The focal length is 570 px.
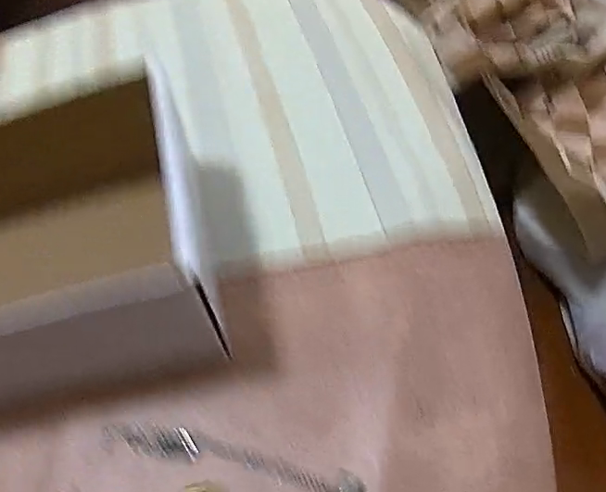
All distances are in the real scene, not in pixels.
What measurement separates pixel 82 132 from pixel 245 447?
17.7 cm

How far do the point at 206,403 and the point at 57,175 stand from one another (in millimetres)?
154

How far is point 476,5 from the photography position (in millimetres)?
631

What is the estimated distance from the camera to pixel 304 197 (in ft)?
0.959

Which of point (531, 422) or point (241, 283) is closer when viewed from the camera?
point (531, 422)

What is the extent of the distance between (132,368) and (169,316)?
0.163 ft

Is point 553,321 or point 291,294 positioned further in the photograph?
point 553,321

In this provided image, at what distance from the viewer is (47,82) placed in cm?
36.7

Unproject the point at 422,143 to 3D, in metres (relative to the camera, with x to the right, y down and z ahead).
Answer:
(0.067, -0.059, 0.309)

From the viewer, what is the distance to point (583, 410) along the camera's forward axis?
66.5 centimetres

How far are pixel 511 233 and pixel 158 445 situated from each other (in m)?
0.700

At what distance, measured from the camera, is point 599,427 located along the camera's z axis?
0.651 meters

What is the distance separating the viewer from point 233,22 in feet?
1.234

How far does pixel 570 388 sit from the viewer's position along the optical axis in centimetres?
68.1

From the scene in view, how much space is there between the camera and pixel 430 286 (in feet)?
0.859

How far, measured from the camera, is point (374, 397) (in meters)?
0.234

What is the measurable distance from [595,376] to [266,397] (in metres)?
0.560

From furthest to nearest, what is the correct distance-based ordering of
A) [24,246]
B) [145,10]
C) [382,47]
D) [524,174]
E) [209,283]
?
[524,174], [145,10], [382,47], [24,246], [209,283]

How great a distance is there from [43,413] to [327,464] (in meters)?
0.133

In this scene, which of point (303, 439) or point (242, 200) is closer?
point (303, 439)

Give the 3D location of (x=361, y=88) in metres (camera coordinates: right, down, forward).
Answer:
(0.037, -0.095, 0.332)

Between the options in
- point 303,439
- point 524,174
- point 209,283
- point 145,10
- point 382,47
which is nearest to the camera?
point 303,439

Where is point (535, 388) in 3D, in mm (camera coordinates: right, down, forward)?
(107, 58, 239)
